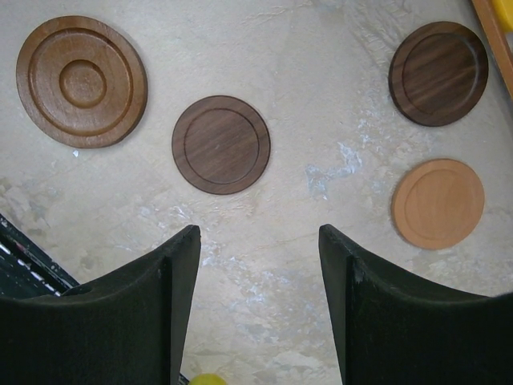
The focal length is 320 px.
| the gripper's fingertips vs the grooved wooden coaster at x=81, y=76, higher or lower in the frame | lower |
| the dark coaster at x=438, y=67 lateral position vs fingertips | right: 0.160 meters |
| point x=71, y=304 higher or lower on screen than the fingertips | lower |
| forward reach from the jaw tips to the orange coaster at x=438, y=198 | 0.108 meters |
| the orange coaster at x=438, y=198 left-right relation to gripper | right |
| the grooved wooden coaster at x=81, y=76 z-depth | 0.272 meters |
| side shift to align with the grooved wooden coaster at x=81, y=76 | left: 0.156 meters |
